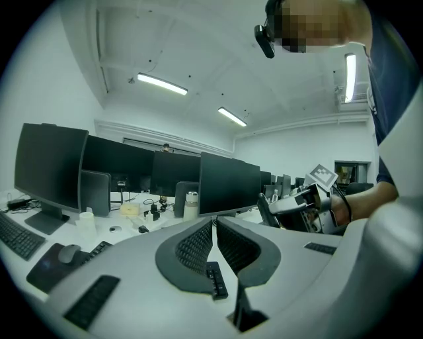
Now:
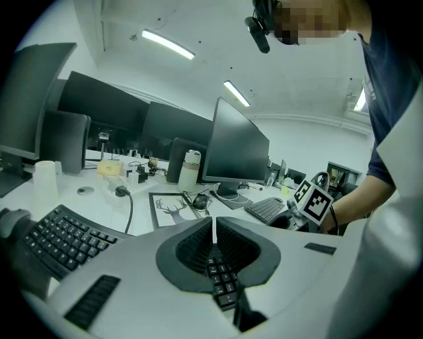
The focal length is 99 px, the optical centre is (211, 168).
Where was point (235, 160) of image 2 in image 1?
[224, 196]
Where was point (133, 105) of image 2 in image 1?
[141, 155]
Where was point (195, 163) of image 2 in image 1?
[195, 202]
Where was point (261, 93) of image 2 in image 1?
[254, 110]
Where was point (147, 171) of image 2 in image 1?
[159, 208]
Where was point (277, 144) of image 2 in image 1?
[280, 157]
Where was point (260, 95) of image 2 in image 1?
[254, 113]
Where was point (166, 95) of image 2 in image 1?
[169, 129]
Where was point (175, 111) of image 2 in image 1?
[175, 156]
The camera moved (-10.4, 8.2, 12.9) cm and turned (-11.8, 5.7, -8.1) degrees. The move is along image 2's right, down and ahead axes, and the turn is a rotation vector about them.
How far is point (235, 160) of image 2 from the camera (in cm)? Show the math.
In image 1: (224, 196)
Lens distortion: small
Without the rotation = (224, 196) rotated by (11.8, -5.7, 8.1) degrees = (211, 176)
Disparity in x = 211 - 235 = -24 px
Pixels from centre = 211 - 211 = 0 px
Depth = (focal length * move right - pixels from centre * move ahead) / disparity = (99 * (-10.4) - 0 * 12.9) / (-24) = (-1029.6 - 0) / (-24) = -1029.6 / (-24) = 42.9 cm
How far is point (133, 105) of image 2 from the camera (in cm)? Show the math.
In image 1: (141, 155)
Lens distortion: too large to triangulate
Depth by eye ~ 49.3 cm
